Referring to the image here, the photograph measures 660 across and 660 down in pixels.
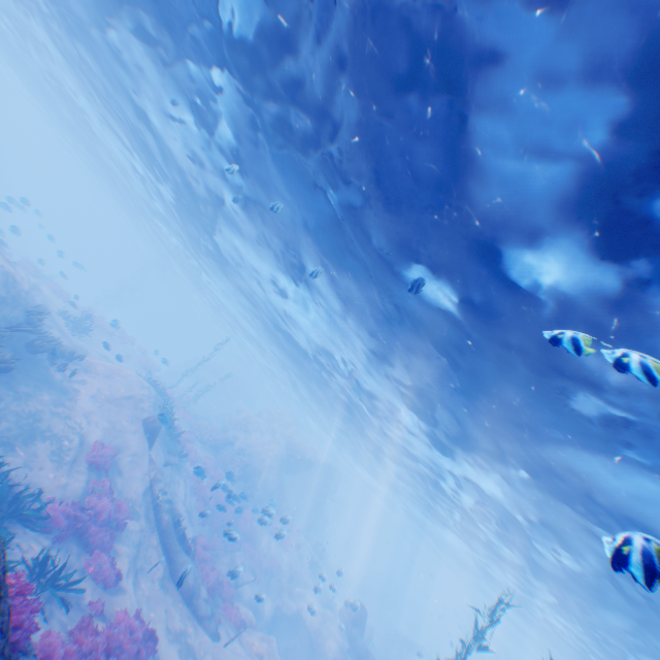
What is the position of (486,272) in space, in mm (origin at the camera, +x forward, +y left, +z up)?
(8227, -3895, 1427)

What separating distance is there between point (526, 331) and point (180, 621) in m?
15.0

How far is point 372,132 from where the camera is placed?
7.93 m

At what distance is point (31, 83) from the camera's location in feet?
120

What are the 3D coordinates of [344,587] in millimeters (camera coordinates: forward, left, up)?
(37594, -1703, -29311)

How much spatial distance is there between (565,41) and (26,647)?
11788 mm

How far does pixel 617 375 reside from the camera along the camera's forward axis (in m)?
7.47

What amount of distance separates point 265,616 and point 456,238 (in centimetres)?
2474

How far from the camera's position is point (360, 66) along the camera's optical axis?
7.04m

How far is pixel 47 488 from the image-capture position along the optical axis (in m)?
11.0

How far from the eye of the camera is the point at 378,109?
24.3 ft

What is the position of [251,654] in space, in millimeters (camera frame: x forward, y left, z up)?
(13594, 3250, -13360)

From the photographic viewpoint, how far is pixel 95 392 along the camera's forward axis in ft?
55.3

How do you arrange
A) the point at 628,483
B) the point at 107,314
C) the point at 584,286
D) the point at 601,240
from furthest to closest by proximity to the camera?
1. the point at 107,314
2. the point at 628,483
3. the point at 584,286
4. the point at 601,240

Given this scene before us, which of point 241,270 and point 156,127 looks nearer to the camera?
point 156,127

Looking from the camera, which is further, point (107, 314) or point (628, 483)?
point (107, 314)

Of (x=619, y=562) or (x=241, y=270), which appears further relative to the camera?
(x=241, y=270)

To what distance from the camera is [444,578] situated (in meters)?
65.7

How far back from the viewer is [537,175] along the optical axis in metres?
5.95

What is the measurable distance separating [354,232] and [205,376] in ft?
148

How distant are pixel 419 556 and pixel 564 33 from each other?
9232 cm

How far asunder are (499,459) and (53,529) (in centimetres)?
1641

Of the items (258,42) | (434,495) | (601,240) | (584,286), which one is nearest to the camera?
(601,240)
